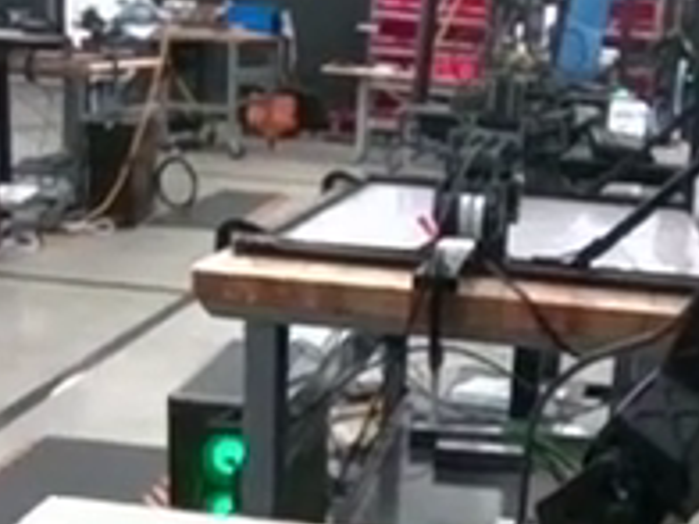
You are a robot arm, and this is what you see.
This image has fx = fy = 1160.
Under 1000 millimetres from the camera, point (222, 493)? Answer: No.
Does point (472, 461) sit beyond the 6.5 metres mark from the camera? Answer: No.
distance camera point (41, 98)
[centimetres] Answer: 650.1
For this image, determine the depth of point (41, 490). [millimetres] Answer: 3033
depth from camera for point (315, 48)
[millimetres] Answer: 6140
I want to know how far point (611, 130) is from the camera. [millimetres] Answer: 2594
